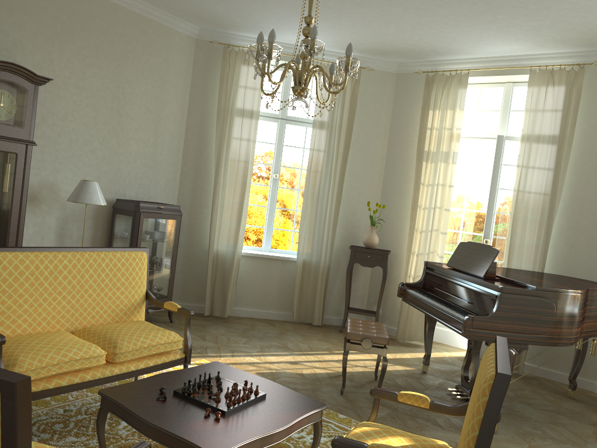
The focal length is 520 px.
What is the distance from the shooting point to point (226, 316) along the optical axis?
6.55 m

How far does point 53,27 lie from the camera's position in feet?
16.8

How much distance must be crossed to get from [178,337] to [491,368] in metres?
2.35

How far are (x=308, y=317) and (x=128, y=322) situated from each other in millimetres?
3460

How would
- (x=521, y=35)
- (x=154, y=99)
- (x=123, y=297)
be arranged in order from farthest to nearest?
(x=154, y=99)
(x=521, y=35)
(x=123, y=297)

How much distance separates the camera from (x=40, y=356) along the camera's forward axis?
9.52 feet

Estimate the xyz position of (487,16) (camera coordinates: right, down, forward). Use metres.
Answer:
(1.81, -2.00, 4.97)

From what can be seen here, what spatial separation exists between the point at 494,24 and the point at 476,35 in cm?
37

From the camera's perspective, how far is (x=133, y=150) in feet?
19.8

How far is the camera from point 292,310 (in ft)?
22.2

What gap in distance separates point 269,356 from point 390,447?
3439 mm

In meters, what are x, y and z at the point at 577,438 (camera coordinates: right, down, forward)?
(2.23, 1.72, 4.14)

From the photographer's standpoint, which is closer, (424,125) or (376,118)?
(424,125)

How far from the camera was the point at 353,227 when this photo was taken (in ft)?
23.0

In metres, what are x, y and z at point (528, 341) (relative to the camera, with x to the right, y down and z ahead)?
(1.77, 0.91, 3.98)

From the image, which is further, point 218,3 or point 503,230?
point 503,230

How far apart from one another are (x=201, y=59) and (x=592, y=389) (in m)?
5.91

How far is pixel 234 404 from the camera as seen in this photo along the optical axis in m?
2.68

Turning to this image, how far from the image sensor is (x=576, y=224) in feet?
18.5

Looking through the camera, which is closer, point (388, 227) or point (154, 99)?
point (154, 99)

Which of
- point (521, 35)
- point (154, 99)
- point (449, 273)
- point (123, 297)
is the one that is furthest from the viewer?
point (154, 99)

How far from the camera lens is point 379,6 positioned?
16.6 ft

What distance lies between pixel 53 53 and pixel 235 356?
3.51m
